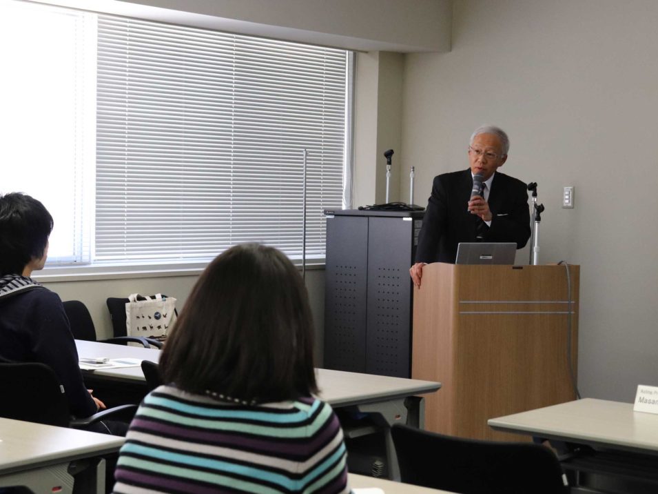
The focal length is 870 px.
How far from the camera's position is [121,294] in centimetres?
554

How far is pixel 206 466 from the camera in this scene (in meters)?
1.34

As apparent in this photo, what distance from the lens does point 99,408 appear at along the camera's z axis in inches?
132

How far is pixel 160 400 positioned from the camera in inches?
55.3

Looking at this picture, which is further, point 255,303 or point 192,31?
point 192,31

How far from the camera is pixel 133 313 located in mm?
5432

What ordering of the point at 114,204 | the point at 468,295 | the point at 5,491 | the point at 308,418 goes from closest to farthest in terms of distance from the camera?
the point at 308,418
the point at 5,491
the point at 468,295
the point at 114,204

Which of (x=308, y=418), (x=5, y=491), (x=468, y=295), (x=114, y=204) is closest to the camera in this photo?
(x=308, y=418)

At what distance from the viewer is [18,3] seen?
5063 mm

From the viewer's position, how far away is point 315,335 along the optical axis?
1.44 m

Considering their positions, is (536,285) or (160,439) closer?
(160,439)

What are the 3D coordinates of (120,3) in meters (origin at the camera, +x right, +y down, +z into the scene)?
(-1.26, -1.47, 5.21)

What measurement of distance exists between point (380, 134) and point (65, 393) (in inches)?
171

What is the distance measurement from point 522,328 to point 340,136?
288 cm

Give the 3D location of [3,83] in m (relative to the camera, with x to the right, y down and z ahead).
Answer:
(-1.89, -0.95, 5.02)

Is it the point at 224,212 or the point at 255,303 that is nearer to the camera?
the point at 255,303

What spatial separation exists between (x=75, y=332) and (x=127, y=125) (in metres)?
1.46

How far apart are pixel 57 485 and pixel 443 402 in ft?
8.50

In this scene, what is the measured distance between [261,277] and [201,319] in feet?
0.38

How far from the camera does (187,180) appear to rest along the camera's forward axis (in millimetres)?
5959

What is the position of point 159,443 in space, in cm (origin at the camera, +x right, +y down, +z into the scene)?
(-27, 31, 138)

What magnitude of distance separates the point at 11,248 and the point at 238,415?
6.03 ft

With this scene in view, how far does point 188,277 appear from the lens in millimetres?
5939
